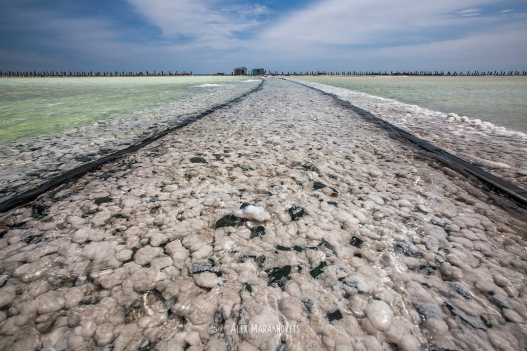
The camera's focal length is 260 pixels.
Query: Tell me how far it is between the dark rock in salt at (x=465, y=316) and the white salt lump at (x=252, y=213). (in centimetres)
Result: 75.5 cm
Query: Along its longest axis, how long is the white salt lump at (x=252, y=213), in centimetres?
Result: 15.2 cm
